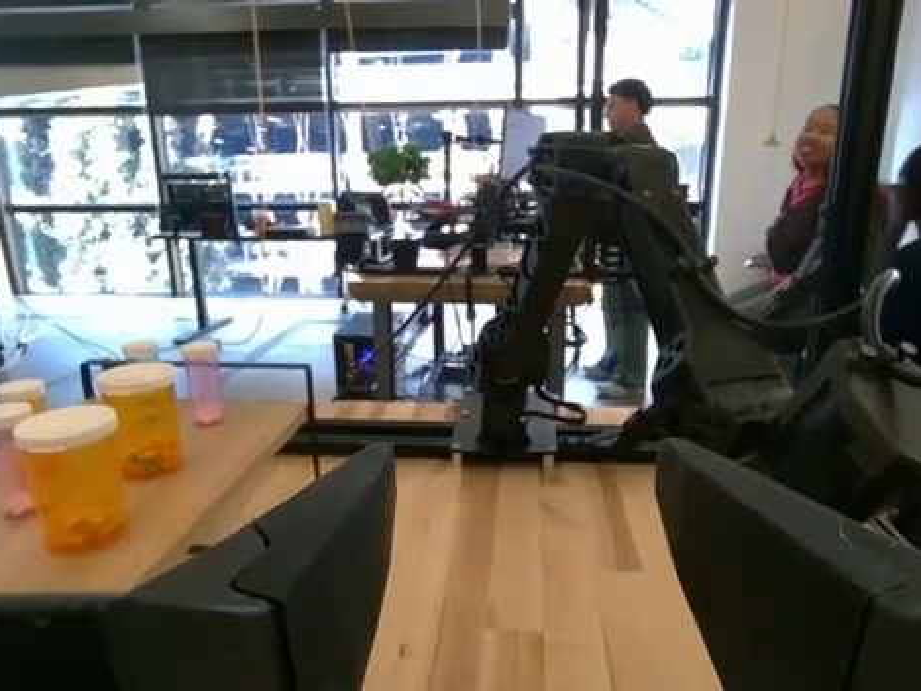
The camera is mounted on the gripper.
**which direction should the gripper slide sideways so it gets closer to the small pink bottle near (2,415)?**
left

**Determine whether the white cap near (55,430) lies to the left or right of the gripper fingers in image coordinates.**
left

